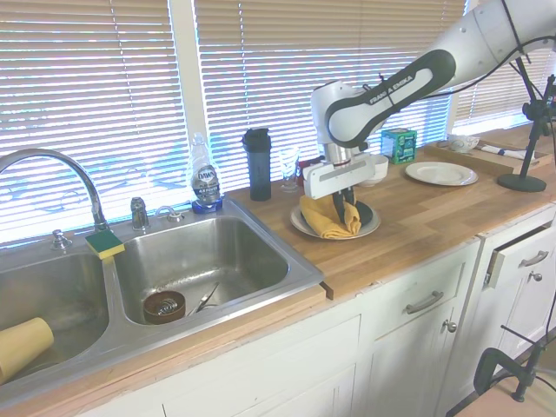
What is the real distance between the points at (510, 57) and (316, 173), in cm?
42.2
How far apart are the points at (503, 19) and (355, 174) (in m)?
0.42
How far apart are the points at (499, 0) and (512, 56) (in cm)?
9.0
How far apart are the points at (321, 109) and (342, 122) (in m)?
0.12
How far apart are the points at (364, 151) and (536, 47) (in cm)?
38.3
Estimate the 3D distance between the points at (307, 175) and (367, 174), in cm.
17.2
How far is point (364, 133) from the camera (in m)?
0.67
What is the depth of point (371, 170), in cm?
89.1
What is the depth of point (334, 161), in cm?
82.2
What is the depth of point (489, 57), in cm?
57.1
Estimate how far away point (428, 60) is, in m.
0.58
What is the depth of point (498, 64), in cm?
58.6
